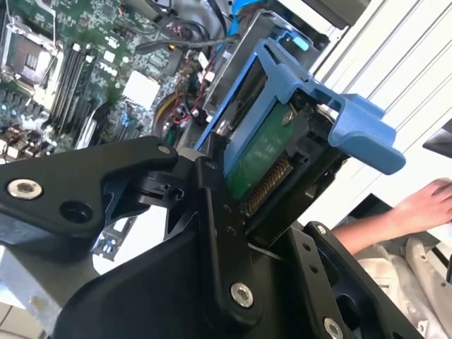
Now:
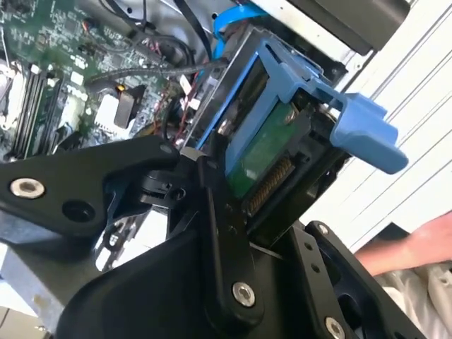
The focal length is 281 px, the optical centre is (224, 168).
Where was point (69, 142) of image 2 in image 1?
[99, 112]
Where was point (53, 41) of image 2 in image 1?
[91, 24]
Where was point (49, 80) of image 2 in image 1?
[87, 57]
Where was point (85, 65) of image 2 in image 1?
[117, 45]
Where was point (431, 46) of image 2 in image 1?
[404, 34]
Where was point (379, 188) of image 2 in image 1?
hidden
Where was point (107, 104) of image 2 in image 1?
[134, 80]
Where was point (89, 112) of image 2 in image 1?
[117, 86]
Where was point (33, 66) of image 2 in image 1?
[75, 44]
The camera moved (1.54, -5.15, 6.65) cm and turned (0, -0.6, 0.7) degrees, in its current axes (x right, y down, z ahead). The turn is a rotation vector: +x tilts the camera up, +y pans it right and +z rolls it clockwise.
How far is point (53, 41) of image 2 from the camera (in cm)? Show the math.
Match in image 1: (91, 24)
Lens distortion: small
With the camera's turn undone = (91, 24) rotated by (0, 0.6, -0.7) degrees = (93, 26)
Disparity in x = 93 − 53 = 40 px
Pixels from centre = 93 − 224 = -131 px
Depth = (focal length × move right − pixels from centre × move ahead) / disparity = (281 × 1.54 − (-131) × 6.65) / 40 = (432.74 − (-871.15)) / 40 = 1303.89 / 40 = 32.6 cm
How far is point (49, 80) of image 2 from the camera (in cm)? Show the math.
Match in image 1: (87, 57)
Lens distortion: small
With the camera's turn undone = (87, 57) rotated by (0, 0.6, -0.7) degrees = (89, 59)
Disparity in x = 89 − 49 = 40 px
Pixels from centre = 89 − 224 = -135 px
Depth = (focal length × move right − pixels from centre × move ahead) / disparity = (281 × 1.54 − (-135) × 6.65) / 40 = (432.74 − (-897.75)) / 40 = 1330.49 / 40 = 33.3 cm
